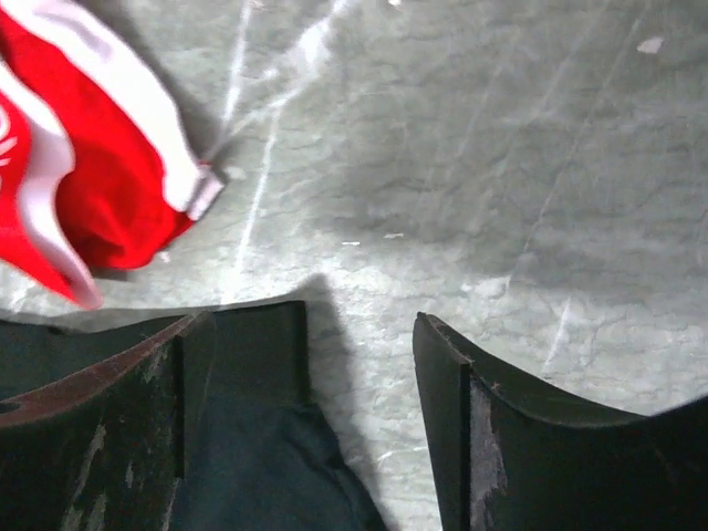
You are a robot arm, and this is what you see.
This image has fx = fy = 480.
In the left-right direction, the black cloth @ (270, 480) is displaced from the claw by 2.5 centimeters left.
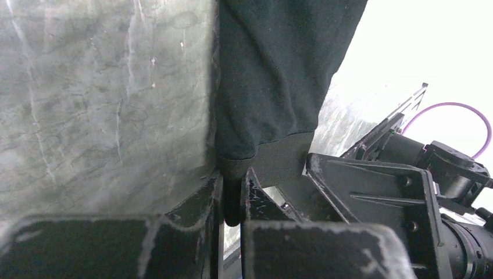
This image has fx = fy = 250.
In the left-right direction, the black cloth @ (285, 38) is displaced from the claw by 2.6 centimeters right.
